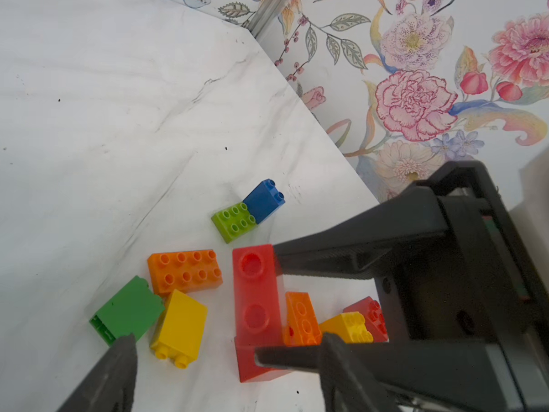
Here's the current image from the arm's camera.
Prompt: How much distance separates the camera from the point at (346, 171)?
A: 1258 millimeters
B: 648 millimeters
C: 334 millimeters
D: 2442 millimeters
Response: B

Prompt: How much distance separates the camera from the point at (540, 362)?
A: 276 millimeters
B: 176 millimeters
C: 112 millimeters
D: 434 millimeters
Response: C

Prompt: How much distance separates the camera from the point at (208, 161)?
A: 369 millimeters
B: 3139 millimeters
C: 754 millimeters
D: 1538 millimeters
Response: A

Prompt: How much distance separates the camera from the point at (58, 188)?
A: 222 millimeters
B: 1705 millimeters
C: 864 millimeters
D: 438 millimeters
Response: A

Prompt: How much distance separates the camera from the point at (452, 87)?
A: 640 millimeters
B: 295 millimeters
Response: A

Prompt: How much distance separates the camera from the point at (247, 145)?
A: 954 millimeters
B: 450 millimeters
Response: B

Prompt: Work out how far the point at (394, 205) is from the camera's viewpoint.
A: 33 millimeters
B: 130 millimeters
C: 66 millimeters
D: 17 millimeters
Response: B

Prompt: Distance of the point at (394, 205) relative to the point at (208, 161)?
A: 563 millimeters
B: 1147 millimeters
C: 276 millimeters
Response: C

